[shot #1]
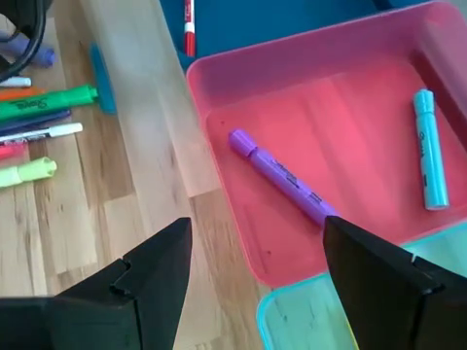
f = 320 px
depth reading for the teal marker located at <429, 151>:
29 centimetres.
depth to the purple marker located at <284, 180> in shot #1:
28 centimetres.
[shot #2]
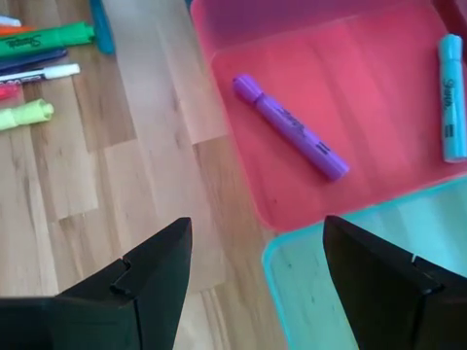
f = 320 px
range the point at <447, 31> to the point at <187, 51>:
25 centimetres.
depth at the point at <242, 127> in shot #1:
31 centimetres.
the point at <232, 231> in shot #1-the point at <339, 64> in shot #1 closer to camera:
The point at <232, 231> in shot #1.
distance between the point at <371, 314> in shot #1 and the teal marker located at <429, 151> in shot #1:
26 centimetres.
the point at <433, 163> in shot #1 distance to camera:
28 centimetres.
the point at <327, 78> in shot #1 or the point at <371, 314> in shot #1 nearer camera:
The point at <371, 314> in shot #1.
